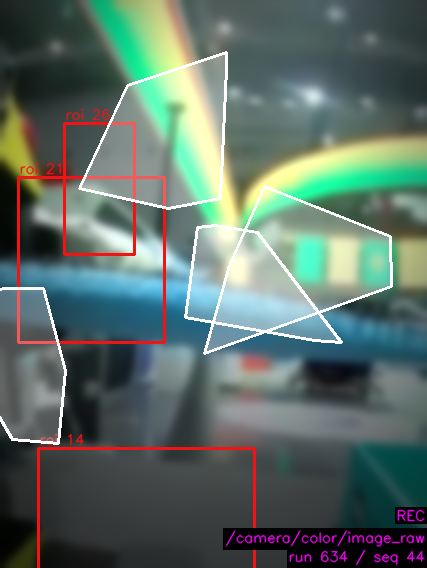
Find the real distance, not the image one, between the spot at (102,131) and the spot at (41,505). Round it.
8.1 meters.

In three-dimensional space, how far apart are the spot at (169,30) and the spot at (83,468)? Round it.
6.3 meters.

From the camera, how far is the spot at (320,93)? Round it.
6.7 meters.

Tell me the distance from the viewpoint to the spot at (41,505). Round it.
0.6 meters.

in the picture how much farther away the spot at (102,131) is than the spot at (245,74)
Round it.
1.2 meters.

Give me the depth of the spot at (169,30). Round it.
5.7 meters.

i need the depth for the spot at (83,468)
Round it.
0.8 meters.

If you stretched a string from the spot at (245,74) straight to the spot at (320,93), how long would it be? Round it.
1.2 meters.

